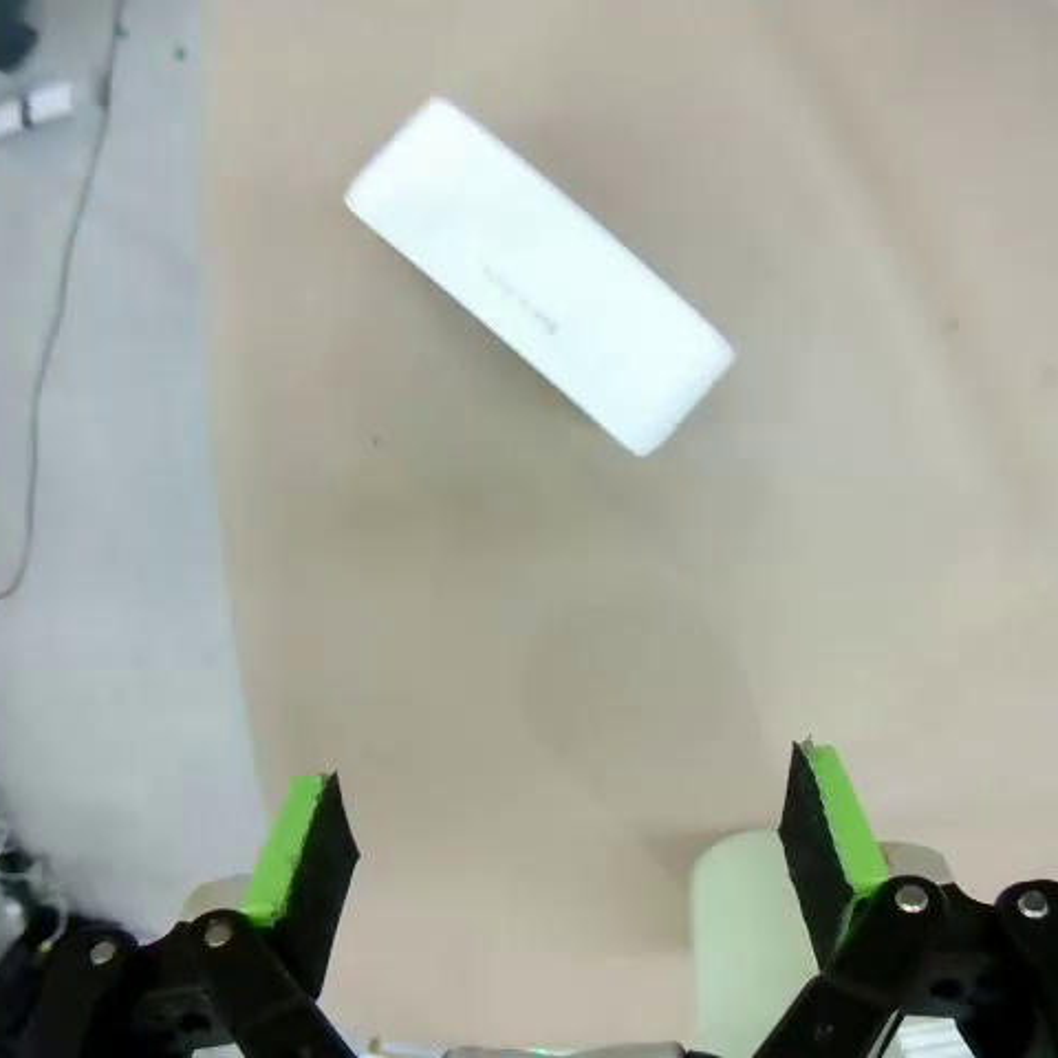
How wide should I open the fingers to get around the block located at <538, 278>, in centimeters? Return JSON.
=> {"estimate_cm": 4.8}
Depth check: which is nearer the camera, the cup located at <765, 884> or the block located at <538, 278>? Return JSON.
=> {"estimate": "block"}
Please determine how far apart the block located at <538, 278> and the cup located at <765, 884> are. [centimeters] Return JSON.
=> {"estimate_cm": 27.5}
